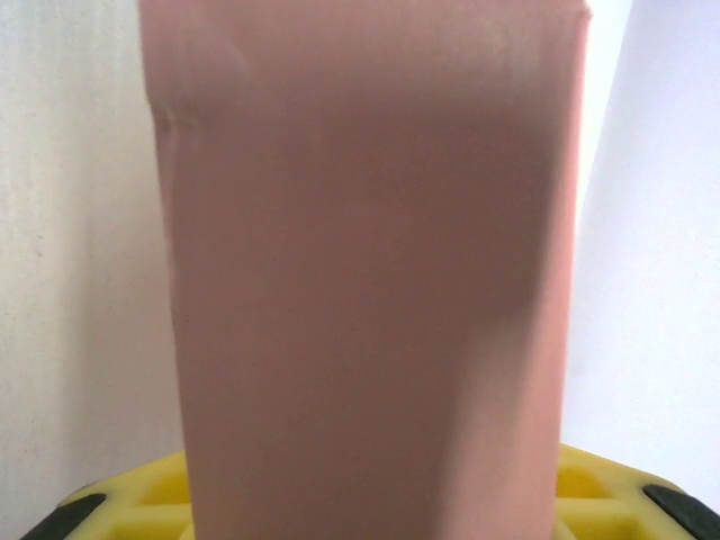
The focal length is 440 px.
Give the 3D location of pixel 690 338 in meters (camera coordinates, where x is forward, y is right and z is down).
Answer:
(0.403, 0.304, 0.064)

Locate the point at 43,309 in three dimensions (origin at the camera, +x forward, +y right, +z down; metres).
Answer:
(0.094, -0.069, 0.009)

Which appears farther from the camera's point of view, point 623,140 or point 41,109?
point 623,140

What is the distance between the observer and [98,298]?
0.335 ft

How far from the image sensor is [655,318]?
41.9 cm

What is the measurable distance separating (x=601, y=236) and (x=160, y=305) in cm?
44.1

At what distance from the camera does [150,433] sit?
4.84 inches

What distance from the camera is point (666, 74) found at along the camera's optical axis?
15.38 inches

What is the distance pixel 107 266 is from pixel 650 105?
18.37 inches

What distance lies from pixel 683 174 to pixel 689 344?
157 millimetres

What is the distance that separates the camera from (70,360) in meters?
0.101

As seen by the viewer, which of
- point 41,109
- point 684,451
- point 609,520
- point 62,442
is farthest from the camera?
point 684,451

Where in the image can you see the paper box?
[360, 282]

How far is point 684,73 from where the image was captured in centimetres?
38.3

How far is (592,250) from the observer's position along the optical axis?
44.8 cm

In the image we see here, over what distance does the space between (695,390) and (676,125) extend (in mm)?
245

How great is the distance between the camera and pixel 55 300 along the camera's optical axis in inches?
3.74

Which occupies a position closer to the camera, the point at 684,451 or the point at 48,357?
the point at 48,357
